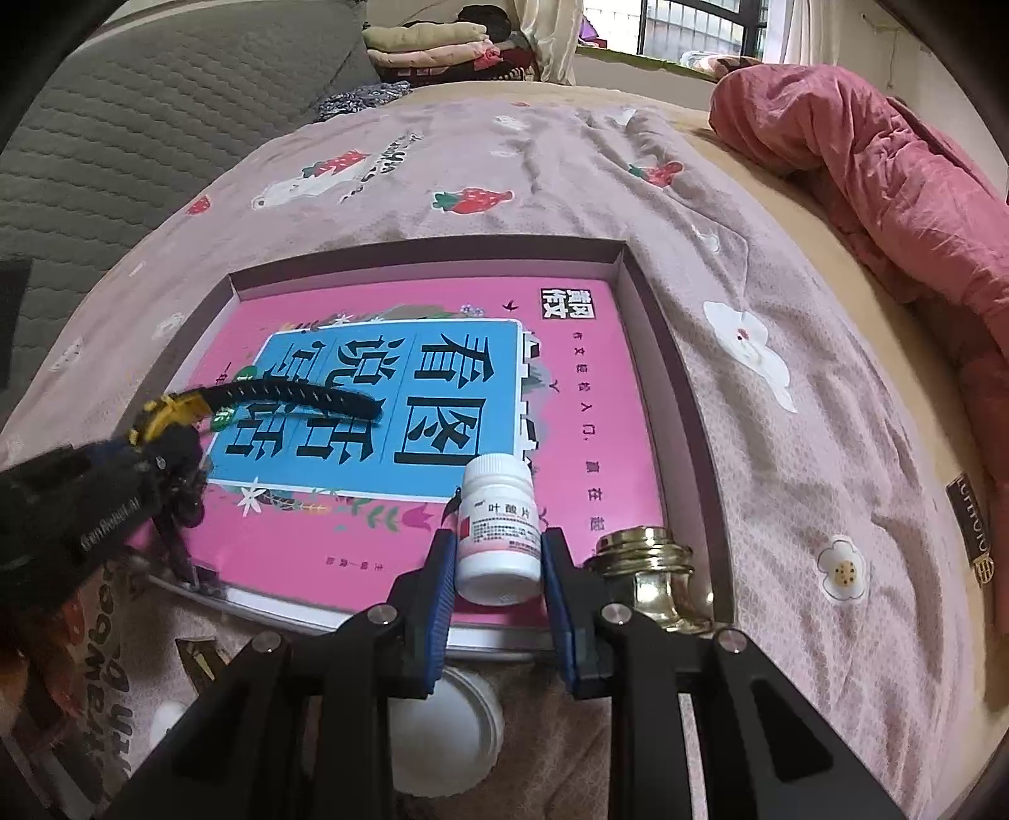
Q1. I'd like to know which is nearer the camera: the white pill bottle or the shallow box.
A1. the white pill bottle

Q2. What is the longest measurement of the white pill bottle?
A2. about 50 millimetres

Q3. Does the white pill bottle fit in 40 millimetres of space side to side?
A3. yes

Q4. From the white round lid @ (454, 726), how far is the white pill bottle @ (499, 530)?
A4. about 69 millimetres

